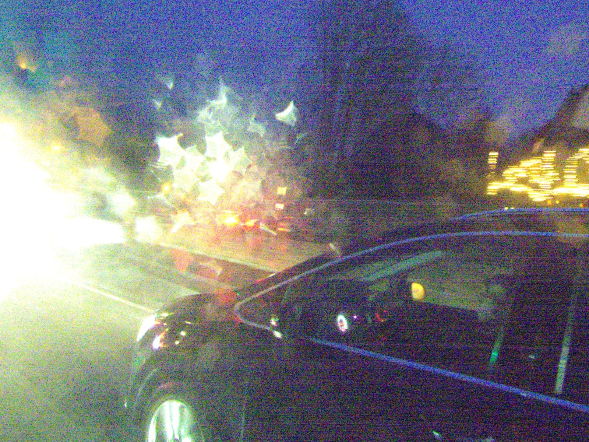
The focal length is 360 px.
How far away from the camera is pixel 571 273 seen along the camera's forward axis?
1.19 meters

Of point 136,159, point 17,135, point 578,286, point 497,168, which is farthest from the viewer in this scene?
point 17,135

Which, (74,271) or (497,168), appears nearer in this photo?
(74,271)

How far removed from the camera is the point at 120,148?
23904mm

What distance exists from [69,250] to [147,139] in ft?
48.2

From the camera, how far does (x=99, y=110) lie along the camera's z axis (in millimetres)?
21530

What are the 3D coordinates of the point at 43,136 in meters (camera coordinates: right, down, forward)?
(-18.70, -6.05, 28.80)

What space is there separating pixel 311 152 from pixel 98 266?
20.0m

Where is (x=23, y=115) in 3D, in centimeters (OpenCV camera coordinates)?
(-1925, -723, 2756)

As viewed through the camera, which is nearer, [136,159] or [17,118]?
[136,159]

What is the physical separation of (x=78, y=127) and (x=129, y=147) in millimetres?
2621

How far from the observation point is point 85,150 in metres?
21.1

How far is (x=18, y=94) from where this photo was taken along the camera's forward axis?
2734cm

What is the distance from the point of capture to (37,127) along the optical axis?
27660 millimetres

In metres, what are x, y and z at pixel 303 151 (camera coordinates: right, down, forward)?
(0.88, -6.01, 33.18)

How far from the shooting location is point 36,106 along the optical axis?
91.6 feet

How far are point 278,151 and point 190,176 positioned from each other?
91.0ft

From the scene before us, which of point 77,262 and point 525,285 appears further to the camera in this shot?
point 77,262

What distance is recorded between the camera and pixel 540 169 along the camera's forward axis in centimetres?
1265

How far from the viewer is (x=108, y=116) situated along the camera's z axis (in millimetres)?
21794

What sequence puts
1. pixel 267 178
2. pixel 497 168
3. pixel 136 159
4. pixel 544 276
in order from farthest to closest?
1. pixel 267 178
2. pixel 136 159
3. pixel 497 168
4. pixel 544 276

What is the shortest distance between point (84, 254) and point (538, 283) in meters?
10.2

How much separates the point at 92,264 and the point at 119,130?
15.1 m
